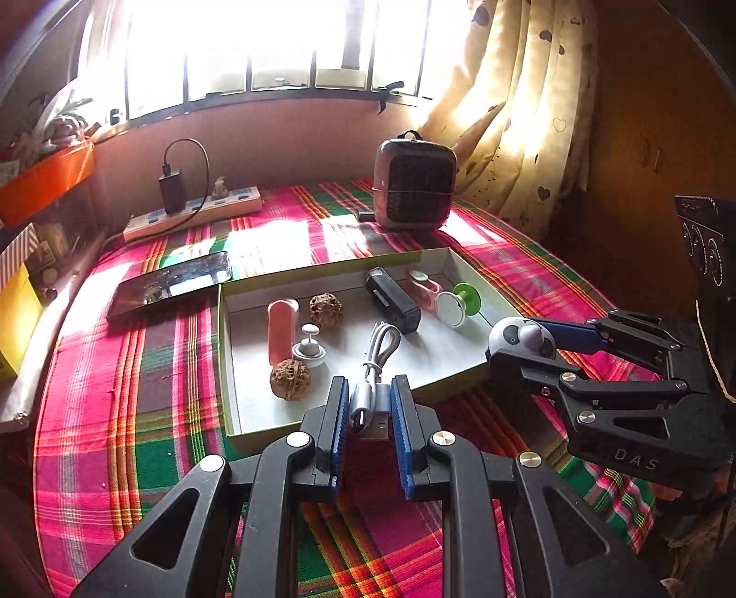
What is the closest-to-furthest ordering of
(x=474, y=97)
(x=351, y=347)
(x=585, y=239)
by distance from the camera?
(x=351, y=347)
(x=474, y=97)
(x=585, y=239)

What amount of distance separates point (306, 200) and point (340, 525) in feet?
1.613

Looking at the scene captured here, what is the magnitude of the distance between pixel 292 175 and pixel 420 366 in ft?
1.758

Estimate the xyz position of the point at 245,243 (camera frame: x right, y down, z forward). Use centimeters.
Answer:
(-16.4, -9.2, 34.7)

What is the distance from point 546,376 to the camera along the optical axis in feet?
0.378

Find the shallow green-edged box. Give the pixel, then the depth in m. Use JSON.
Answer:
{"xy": [462, 266], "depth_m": 0.289}

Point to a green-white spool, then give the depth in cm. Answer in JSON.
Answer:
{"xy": [458, 304], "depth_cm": 23.8}

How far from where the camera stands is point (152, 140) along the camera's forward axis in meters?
0.374

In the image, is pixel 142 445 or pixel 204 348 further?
pixel 204 348

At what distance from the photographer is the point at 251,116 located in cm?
45.1

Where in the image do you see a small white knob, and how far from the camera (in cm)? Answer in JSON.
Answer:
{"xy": [309, 352], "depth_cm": 20.2}

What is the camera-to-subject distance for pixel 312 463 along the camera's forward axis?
0.073 m

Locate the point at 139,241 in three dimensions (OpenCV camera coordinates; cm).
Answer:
(-38.0, -11.7, 34.6)

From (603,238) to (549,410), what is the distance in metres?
0.970

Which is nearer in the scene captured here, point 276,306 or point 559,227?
point 276,306

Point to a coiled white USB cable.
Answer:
(375, 368)

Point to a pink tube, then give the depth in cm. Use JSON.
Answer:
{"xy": [282, 329], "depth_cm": 19.9}

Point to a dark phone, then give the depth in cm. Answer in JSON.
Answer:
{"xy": [170, 283], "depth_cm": 25.6}

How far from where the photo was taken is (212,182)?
0.493 m

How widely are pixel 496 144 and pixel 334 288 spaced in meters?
0.645

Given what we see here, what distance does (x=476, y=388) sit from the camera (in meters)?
0.211

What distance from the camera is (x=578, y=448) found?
0.253ft

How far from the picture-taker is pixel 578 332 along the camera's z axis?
0.450 ft
